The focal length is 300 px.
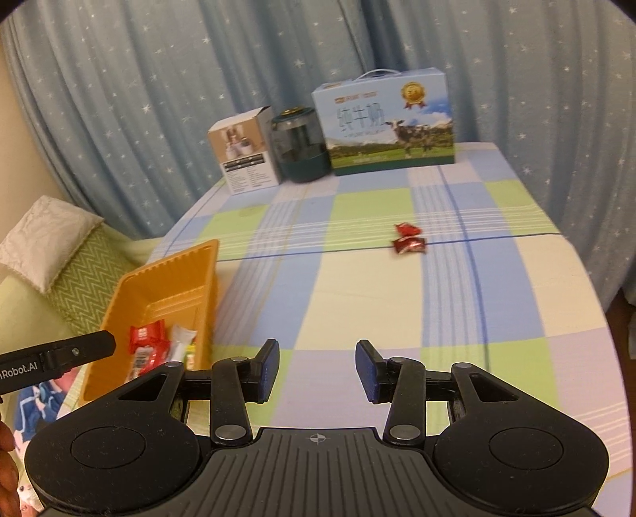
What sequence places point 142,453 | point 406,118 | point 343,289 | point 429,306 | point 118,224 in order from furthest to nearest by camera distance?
1. point 118,224
2. point 406,118
3. point 343,289
4. point 429,306
5. point 142,453

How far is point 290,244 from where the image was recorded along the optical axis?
50.3cm

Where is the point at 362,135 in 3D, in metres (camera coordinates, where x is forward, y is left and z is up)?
(0.574, -0.092, 0.293)

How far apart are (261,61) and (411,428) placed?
2.953 ft

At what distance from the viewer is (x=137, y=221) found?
1.246 metres

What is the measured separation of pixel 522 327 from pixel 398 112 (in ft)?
1.522

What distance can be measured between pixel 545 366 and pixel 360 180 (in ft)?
1.646

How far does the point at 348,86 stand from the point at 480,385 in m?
0.594

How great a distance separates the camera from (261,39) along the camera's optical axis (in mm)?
620

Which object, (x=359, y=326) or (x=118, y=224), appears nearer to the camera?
(x=359, y=326)

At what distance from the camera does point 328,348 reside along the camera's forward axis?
1.104 ft

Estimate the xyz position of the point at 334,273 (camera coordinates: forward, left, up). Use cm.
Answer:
(42.5, -2.3, 0.2)

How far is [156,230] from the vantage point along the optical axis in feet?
4.036

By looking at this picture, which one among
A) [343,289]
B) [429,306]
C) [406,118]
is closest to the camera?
[429,306]

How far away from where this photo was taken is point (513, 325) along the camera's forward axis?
11.09 inches

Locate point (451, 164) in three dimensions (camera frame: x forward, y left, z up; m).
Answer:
(0.570, -0.290, 0.241)

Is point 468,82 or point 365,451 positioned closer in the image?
point 365,451

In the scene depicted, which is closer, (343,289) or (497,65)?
(343,289)

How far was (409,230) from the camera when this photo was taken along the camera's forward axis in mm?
426

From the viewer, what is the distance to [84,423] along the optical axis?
0.154 ft

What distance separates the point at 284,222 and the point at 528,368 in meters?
0.471

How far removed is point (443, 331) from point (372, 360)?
242mm

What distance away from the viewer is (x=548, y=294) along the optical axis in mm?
290
